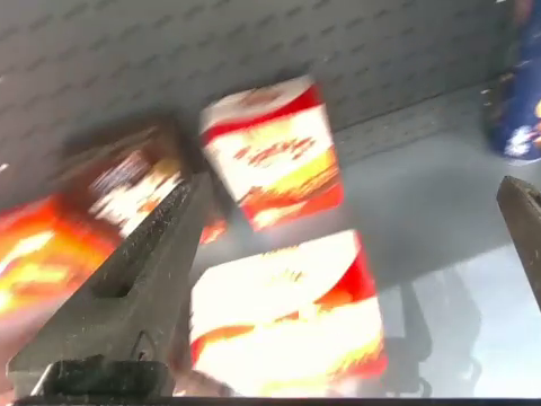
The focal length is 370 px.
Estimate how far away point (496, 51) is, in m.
0.38
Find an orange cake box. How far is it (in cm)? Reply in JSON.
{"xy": [266, 130], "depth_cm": 31.9}
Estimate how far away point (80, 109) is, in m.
0.32
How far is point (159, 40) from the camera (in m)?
0.29
